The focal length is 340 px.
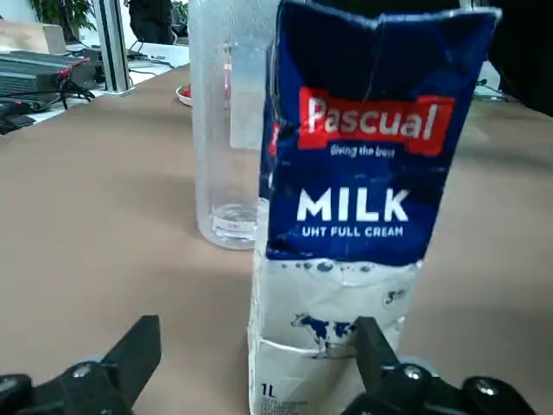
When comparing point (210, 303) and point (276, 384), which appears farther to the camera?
point (210, 303)

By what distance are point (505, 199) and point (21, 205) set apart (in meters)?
0.605

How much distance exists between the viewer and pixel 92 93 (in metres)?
0.748

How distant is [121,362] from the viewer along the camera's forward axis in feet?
0.352

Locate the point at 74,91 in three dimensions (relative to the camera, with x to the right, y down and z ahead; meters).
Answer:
(-0.437, -0.261, 0.715)

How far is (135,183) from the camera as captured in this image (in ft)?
1.370

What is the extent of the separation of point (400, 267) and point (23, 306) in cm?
26.5

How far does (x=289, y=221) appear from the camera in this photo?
12.1 centimetres

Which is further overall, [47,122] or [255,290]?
[47,122]

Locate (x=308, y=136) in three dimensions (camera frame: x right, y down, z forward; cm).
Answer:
(1.0, -2.5, 10.9)

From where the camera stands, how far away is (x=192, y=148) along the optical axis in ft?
1.752

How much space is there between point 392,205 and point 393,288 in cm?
3.6

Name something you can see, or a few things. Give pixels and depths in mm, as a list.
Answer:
- milk carton (350, 208): 121 mm

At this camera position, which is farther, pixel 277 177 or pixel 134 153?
pixel 134 153

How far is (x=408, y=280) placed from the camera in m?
0.133

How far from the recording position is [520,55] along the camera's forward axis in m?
1.049

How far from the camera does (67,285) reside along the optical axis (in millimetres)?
264

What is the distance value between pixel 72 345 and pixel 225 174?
0.166 meters
